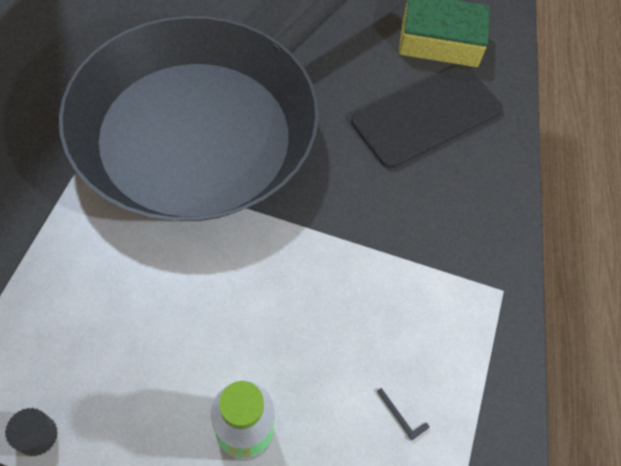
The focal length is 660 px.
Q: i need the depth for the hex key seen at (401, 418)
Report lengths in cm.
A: 53.3 cm
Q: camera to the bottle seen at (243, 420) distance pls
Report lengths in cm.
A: 43.7 cm
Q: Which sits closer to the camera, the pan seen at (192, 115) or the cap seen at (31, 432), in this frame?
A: The cap
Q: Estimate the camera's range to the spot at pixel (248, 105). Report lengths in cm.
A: 67.5 cm
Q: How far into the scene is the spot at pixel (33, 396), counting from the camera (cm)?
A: 52.7 cm
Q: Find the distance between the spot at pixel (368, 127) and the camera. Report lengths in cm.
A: 66.9 cm
